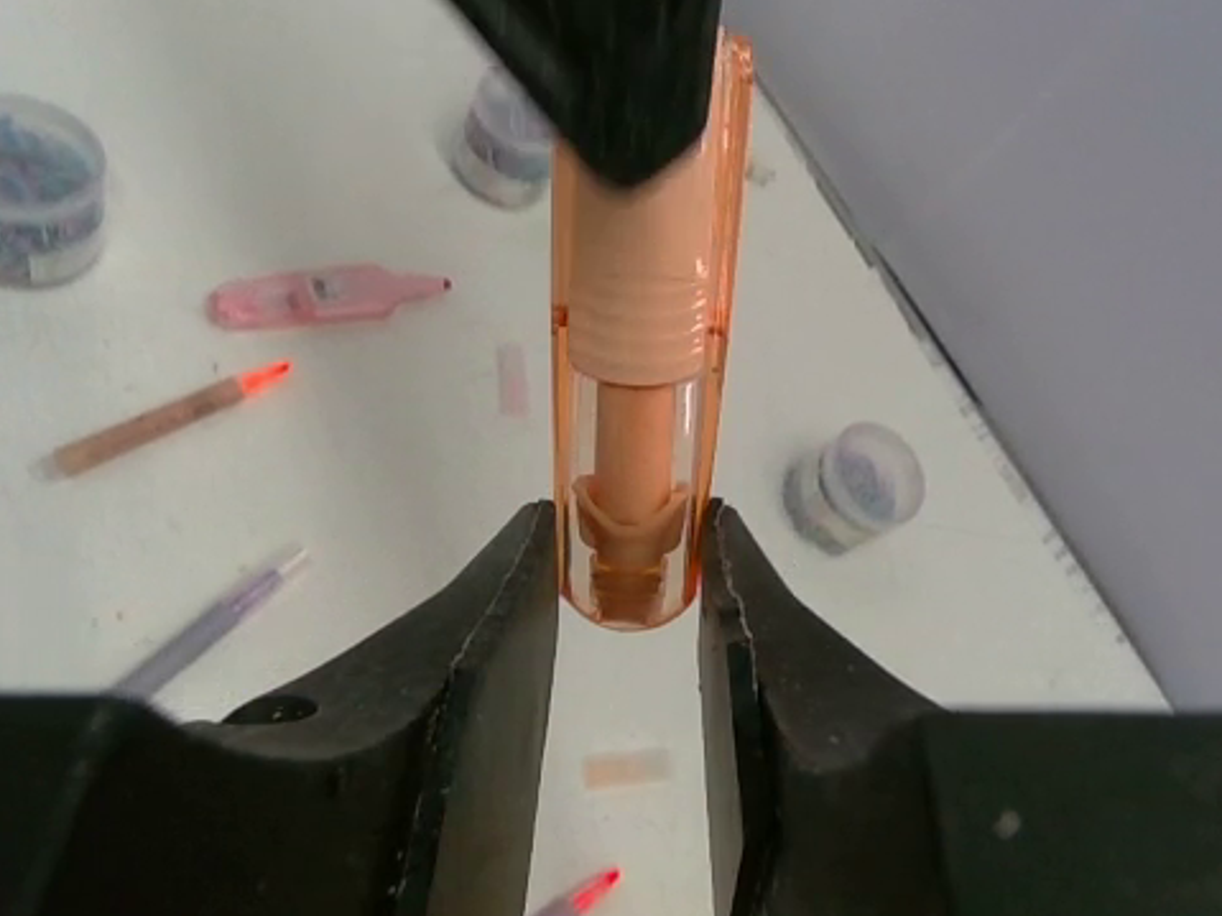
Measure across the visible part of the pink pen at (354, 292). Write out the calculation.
Real span ≈ 11.8 cm
Endpoints: (207, 305), (451, 284)
Span in pixels = √((451 − 207)² + (305 − 284)²) = 245 px
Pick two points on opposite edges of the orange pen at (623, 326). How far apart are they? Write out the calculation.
Real span ≈ 2.4 cm
Endpoints: (555, 320), (725, 337)
Span in pixels = √((725 − 555)² + (337 − 320)²) = 171 px
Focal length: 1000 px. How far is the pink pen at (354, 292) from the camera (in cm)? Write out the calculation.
Distance from the camera = focal length × real span ÷ span in pixels = 1000 × 11.8 ÷ 245 = 48.2 cm
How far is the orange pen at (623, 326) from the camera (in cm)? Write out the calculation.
Distance from the camera = focal length × real span ÷ span in pixels = 1000 × 2.4 ÷ 171 = 14.0 cm
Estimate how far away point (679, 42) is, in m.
0.10
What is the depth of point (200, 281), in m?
0.46
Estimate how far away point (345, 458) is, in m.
0.45
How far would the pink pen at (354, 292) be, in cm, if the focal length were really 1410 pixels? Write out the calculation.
Distance from the camera = focal length × real span ÷ span in pixels = 1410 × 11.8 ÷ 245 = 67.9 cm
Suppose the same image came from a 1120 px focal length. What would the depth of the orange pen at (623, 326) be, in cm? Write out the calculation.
Distance from the camera = focal length × real span ÷ span in pixels = 1120 × 2.4 ÷ 171 = 15.7 cm
